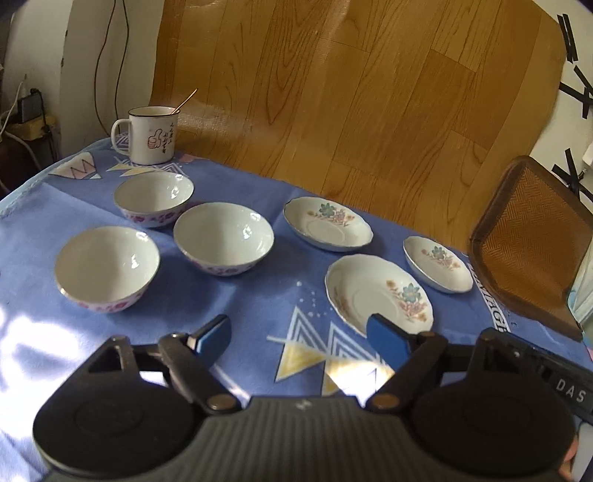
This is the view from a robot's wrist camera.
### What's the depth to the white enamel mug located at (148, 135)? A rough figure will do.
Maybe 14 inches.

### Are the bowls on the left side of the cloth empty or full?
The bowls on the left are empty.

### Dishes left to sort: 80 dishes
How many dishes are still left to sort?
80 dishes

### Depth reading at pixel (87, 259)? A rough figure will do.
7 inches from the camera.

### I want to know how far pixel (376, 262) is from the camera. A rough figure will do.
I'd estimate 12 inches.

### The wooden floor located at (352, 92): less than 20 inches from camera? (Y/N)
Y

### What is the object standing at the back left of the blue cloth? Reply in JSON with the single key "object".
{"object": "white mug"}

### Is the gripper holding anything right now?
No, the gripper is open and holding nothing.

